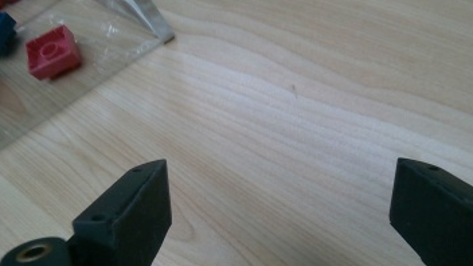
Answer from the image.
<question>Hey, how wide's the red brick at [53, 53] in centimetres?</question>
<answer>roughly 3.4cm</answer>
<question>Let me check the distance from the red brick at [53, 53] to the bag at [104, 47]. (Unit: centimetres)</question>
<answer>That's roughly 3.3cm.</answer>
